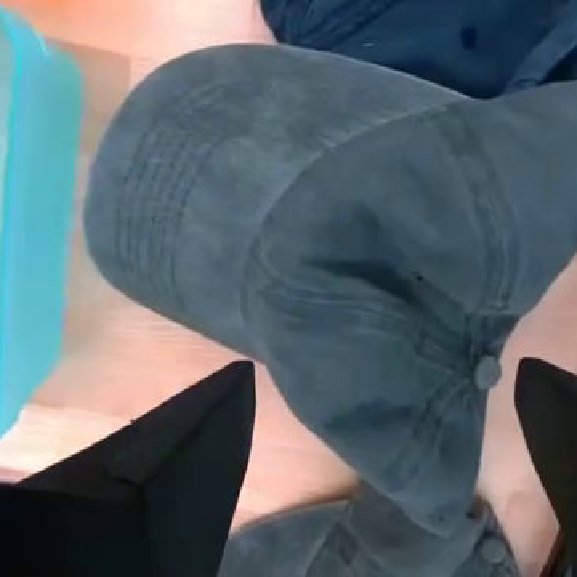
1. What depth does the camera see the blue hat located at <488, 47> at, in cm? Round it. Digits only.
22
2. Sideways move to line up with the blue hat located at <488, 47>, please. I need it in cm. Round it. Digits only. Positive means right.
+5
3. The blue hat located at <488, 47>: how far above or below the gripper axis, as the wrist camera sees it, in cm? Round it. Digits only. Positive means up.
+8
